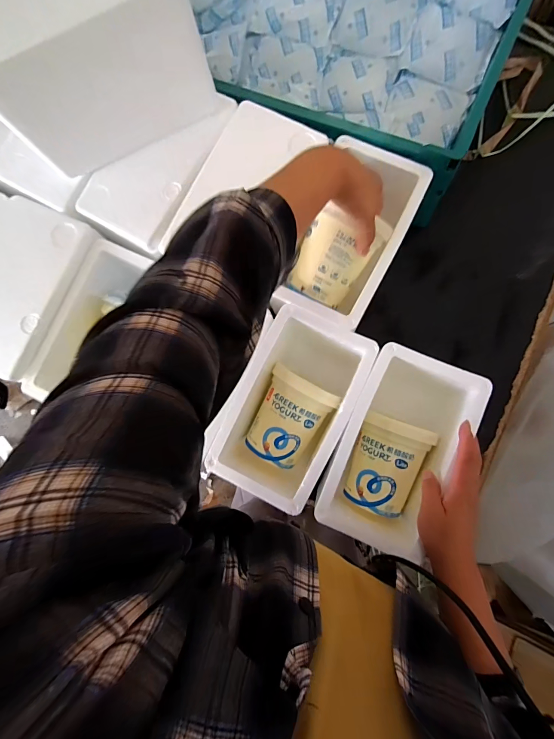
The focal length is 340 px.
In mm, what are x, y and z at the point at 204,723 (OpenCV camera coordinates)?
(-30, 148, 137)

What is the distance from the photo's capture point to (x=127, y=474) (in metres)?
0.17

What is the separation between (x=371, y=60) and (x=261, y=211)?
50.4cm

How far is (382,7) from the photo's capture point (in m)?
0.57

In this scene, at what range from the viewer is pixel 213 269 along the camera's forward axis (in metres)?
0.27

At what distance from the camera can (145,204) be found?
0.50 meters

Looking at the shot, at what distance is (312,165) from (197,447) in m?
0.30

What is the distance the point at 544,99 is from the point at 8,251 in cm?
92.8

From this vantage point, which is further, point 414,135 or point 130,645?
point 414,135

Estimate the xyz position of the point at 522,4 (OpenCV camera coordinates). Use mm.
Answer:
(349, -514, 494)

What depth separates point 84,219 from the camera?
20.69 inches

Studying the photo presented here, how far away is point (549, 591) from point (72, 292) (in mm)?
1170

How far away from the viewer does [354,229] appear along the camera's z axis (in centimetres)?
44.7

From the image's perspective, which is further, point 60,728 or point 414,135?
point 414,135

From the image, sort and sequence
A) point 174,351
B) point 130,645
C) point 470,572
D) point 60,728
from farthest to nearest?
1. point 470,572
2. point 174,351
3. point 130,645
4. point 60,728

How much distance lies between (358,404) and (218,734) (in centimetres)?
35.9

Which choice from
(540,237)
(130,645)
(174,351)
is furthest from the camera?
(540,237)

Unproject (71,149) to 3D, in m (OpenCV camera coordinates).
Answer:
(-0.276, -0.295, 0.482)

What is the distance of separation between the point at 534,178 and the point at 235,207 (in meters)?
0.62

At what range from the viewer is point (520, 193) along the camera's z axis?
61.1cm

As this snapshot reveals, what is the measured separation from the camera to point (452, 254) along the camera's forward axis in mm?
613

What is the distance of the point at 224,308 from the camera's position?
27.6 cm

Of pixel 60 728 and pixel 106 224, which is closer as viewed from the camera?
pixel 60 728
